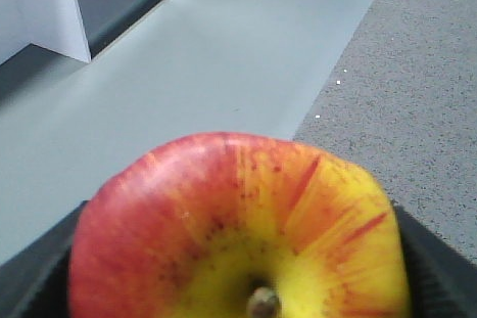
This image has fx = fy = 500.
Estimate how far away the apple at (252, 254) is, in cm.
9.0
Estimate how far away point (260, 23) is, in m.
2.406
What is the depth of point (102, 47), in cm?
221.6
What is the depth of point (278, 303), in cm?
9.2
